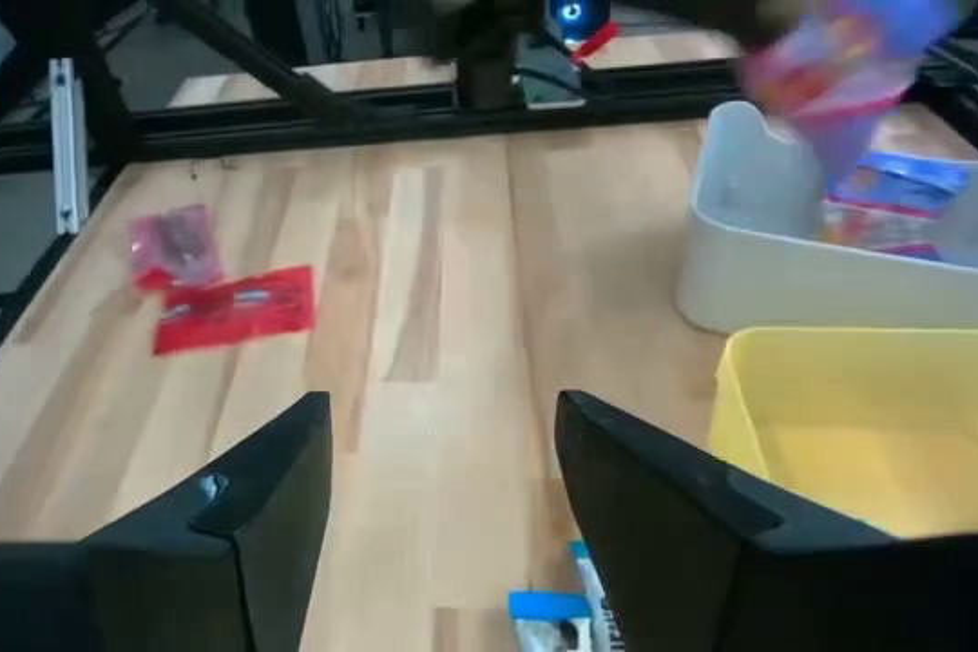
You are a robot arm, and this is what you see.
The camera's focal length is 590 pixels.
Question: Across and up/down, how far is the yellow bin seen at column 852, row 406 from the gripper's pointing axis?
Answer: You'd move 21.1 cm to the right and 8.4 cm down.

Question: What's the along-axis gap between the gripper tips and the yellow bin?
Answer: Looks like 16.1 cm.

